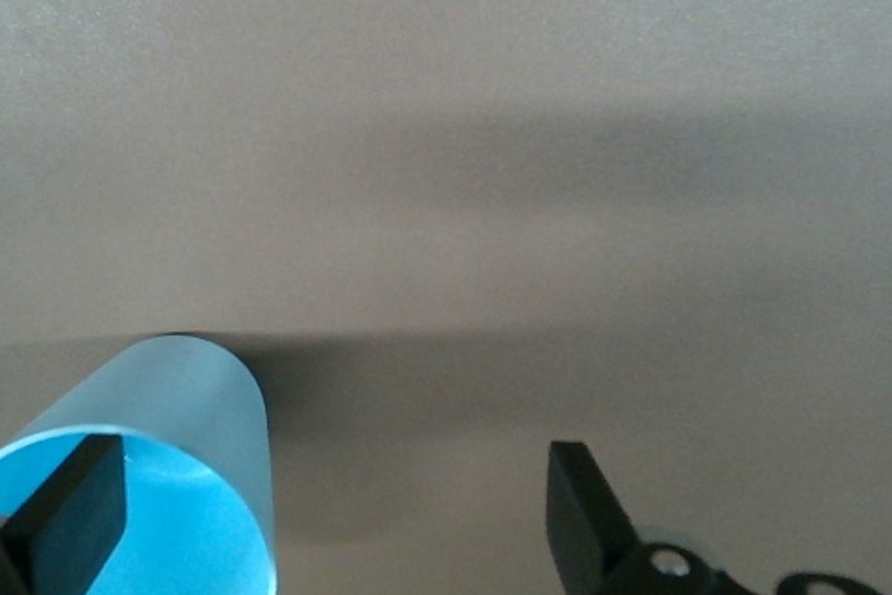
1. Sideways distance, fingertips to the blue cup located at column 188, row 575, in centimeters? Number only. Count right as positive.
-4.5
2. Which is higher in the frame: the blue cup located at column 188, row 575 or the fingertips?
the fingertips
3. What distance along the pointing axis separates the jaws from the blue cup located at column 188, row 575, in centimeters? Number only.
3.5
